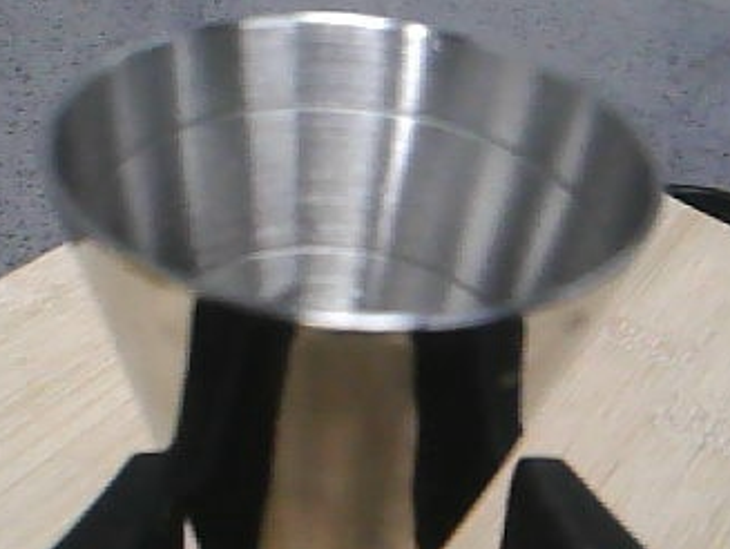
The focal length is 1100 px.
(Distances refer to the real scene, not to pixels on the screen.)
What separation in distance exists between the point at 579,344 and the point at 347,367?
0.17 m

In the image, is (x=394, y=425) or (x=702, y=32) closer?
(x=394, y=425)

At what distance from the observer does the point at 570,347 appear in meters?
0.25

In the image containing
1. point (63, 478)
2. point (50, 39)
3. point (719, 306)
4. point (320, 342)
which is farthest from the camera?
point (50, 39)

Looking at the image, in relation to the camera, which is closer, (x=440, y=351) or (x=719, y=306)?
(x=440, y=351)

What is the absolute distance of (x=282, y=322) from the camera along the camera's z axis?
71 mm

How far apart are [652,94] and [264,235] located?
325 millimetres

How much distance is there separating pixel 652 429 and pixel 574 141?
0.477 ft

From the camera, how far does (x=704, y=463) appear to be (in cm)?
22.5

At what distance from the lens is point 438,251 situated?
11.2cm

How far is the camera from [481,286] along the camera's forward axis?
0.11 metres

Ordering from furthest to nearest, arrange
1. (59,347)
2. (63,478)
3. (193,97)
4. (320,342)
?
1. (59,347)
2. (63,478)
3. (193,97)
4. (320,342)

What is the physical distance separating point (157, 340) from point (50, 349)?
16.6cm

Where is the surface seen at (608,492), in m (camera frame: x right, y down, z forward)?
(0.047, 0.042, 0.216)

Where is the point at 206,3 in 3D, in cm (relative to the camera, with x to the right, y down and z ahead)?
(-6.6, -11.2, 45.0)

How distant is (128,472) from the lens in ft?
0.35

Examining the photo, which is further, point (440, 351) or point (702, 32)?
point (702, 32)

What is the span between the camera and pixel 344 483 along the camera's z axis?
0.270 feet

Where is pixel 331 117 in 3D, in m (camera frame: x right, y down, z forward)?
(-0.003, -0.016, 0.109)

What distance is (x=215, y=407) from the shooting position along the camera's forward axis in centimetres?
7.9

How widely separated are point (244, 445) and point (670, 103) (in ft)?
1.16

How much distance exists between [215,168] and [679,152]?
0.965ft

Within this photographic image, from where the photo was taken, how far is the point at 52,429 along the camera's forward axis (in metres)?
0.22
